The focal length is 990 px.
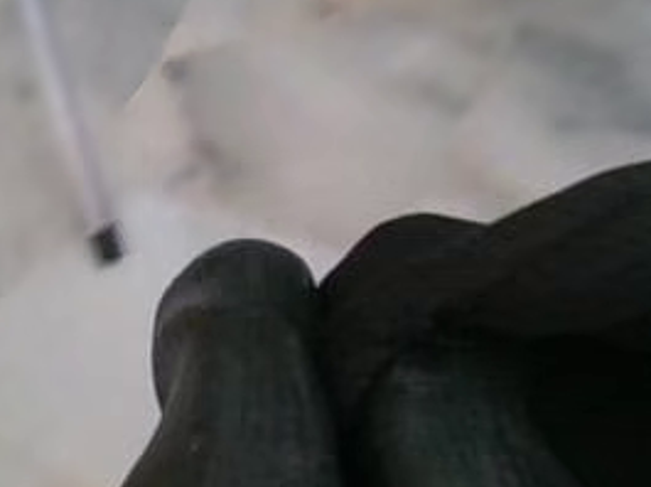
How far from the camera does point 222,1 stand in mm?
1041

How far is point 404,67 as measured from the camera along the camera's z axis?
0.98 m

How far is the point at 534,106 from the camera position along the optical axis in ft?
3.10

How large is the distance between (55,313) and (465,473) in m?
0.83

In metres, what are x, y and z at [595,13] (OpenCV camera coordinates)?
(0.265, -0.226, 1.006)

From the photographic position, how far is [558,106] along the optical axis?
943 mm

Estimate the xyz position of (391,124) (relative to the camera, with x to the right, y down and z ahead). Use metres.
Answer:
(0.061, -0.111, 0.940)

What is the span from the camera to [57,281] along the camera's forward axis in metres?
0.87

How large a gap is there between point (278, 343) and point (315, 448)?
0.037ft

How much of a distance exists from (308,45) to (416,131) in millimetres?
154

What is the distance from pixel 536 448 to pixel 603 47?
967 millimetres

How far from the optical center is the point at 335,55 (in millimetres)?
992

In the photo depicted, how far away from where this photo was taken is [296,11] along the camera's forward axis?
1.03 m

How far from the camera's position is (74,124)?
2.718 ft

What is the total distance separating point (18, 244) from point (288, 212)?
249mm

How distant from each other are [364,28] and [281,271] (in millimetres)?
948

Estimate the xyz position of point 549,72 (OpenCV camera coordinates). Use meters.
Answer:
(0.211, -0.162, 0.967)

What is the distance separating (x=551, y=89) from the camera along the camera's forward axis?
955mm
